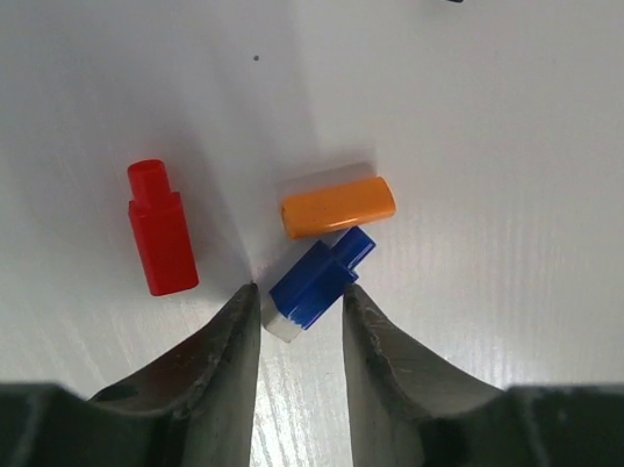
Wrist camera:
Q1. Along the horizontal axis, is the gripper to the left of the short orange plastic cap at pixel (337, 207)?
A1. Yes

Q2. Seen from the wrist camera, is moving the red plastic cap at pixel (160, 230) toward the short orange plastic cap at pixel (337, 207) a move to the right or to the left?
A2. Right

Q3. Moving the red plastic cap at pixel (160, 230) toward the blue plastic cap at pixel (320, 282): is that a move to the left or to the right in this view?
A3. Right

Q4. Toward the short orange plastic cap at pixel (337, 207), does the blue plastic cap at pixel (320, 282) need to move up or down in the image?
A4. Up

